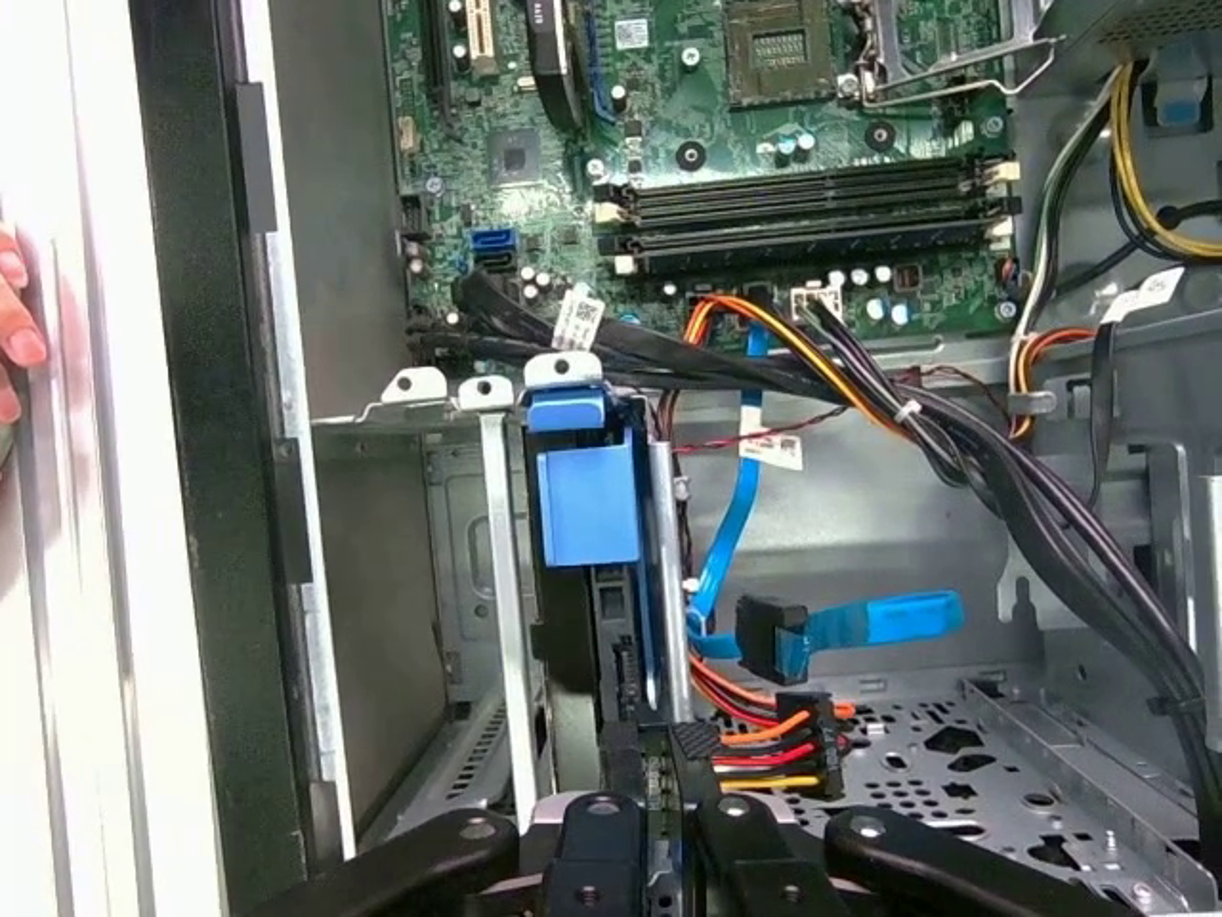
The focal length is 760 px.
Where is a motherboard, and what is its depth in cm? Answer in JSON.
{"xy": [655, 153], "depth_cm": 30.4}
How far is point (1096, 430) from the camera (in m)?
0.232
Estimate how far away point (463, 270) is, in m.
0.304
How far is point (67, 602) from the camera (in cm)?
34.8
